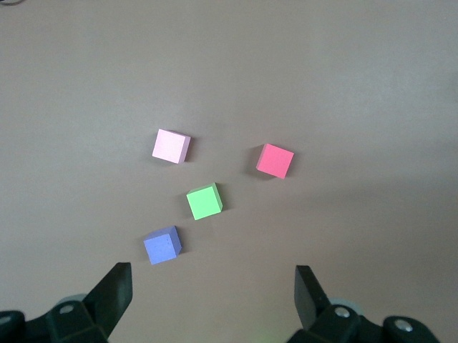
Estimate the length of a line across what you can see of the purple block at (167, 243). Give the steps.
Physical size: about 8.1 cm
Opposite edges: (146, 250), (180, 240)
Apparent size = sqrt((180 - 146)^2 + (250 - 240)^2) = 35 px
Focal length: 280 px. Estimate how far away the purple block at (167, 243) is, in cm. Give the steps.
Distance from the camera = focal length * physical size / apparent size = 280 * 8.1 / 35 = 64.8 cm
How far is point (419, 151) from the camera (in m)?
0.641
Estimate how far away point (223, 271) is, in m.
0.686
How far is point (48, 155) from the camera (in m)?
0.658
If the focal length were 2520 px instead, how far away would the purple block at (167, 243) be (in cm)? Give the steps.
Distance from the camera = focal length * physical size / apparent size = 2520 * 8.1 / 35 = 583.2 cm
